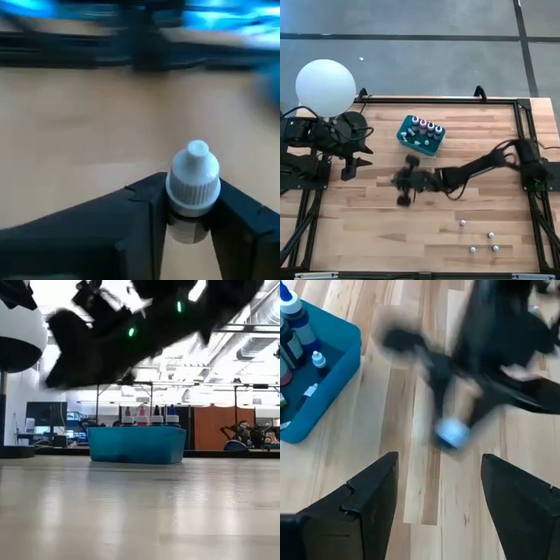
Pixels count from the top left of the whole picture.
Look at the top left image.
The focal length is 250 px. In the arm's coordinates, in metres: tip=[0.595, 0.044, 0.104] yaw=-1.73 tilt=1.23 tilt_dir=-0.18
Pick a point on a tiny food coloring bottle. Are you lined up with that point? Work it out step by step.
Tiny food coloring bottle: pixel (193, 178)
Going straight down, the gripper lands at: (171, 274)
Offset right in the picture ~ -0.004 m
Offset up in the picture ~ -0.020 m (measured parallel to the ground, though from here the point appears above the landing spot)
Picture right, in the arm's axes = (cos(yaw), sin(yaw)) = (cos(-1.73), sin(-1.73)) = (-0.159, -0.987)
Picture up, in the arm's axes = (-sin(yaw), cos(yaw)) = (0.987, -0.159)
Move = offset right * picture right + offset up * picture up = -0.004 * (-0.159, -0.987) + (-0.020) * (0.987, -0.159) = (-0.019, 0.007) m
Goal = tip + move = (0.595, 0.044) + (-0.019, 0.007) = (0.576, 0.051) m
Length of the move = sqrt((-0.019)**2 + 0.007**2) = 0.02025 m
Lined up (within 0.02 m)? 0.02025 >= 0.02, so no
